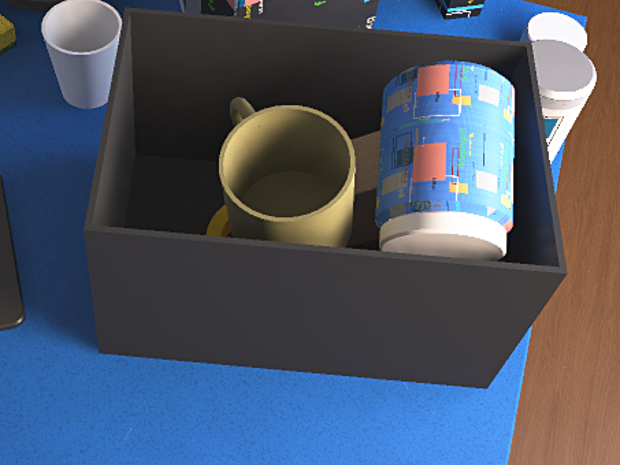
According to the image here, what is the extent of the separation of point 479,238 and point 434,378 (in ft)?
0.524

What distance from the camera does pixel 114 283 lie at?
620 millimetres

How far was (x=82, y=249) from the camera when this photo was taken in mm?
757

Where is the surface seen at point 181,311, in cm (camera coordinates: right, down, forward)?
(-9.0, 5.5, 64.8)

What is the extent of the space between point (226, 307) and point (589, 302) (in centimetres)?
112.8

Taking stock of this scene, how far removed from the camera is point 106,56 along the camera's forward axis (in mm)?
788

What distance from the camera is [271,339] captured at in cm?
68.0

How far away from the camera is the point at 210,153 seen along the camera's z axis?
81.4 cm

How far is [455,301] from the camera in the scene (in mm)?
628

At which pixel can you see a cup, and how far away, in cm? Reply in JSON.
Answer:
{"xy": [82, 34], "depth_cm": 83.4}

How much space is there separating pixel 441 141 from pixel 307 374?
0.710 feet

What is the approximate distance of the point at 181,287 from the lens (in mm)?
622

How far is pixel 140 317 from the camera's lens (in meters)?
0.658

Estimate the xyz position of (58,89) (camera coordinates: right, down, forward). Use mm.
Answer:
(-233, -133, 850)
